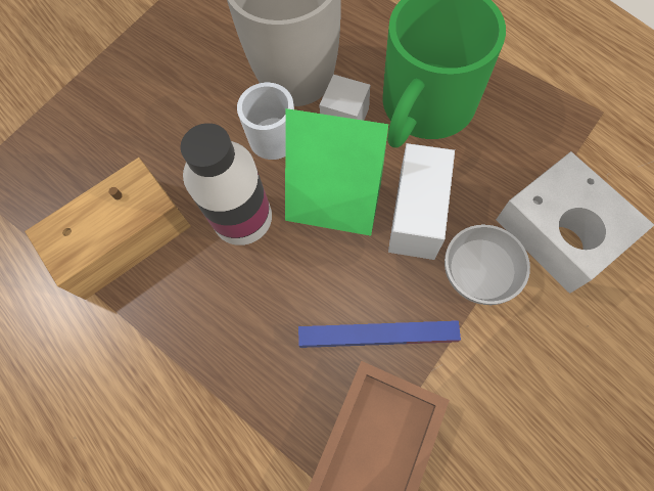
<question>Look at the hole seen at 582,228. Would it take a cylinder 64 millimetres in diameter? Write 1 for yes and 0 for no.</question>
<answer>0</answer>
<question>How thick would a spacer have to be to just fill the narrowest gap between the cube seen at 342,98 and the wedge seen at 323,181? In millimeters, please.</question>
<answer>39</answer>
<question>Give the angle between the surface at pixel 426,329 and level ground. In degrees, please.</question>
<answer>0</answer>
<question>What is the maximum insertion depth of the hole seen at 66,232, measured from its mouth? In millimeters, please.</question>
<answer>4</answer>
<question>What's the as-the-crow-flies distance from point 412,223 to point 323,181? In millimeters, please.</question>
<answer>72</answer>
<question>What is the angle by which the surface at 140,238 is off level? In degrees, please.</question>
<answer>90</answer>
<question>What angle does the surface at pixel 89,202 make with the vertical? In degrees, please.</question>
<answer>90</answer>
